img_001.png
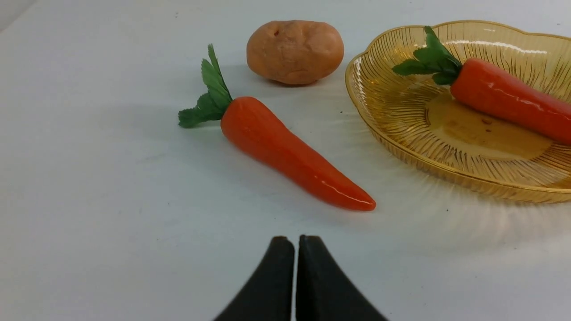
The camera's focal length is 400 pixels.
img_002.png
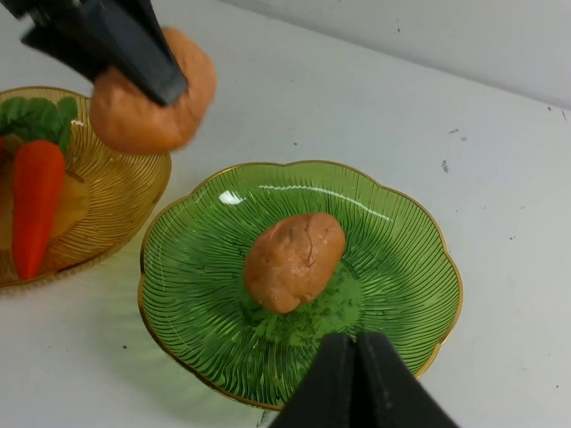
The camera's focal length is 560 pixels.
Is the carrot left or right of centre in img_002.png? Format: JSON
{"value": "left"}

